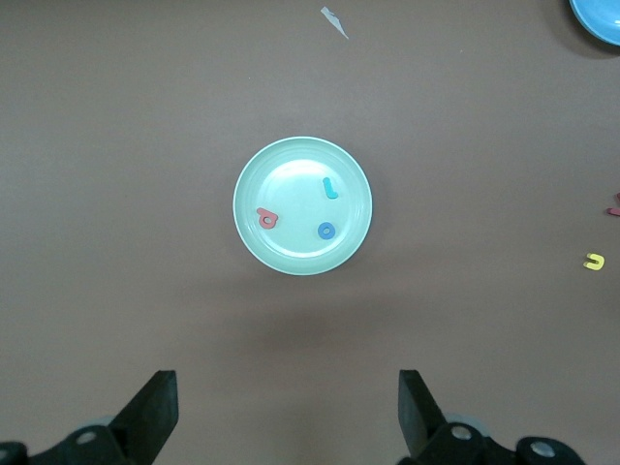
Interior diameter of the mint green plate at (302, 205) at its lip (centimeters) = 18.5
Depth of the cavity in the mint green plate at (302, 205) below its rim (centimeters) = 2.0
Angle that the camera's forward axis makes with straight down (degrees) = 7
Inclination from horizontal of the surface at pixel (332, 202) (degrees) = 2
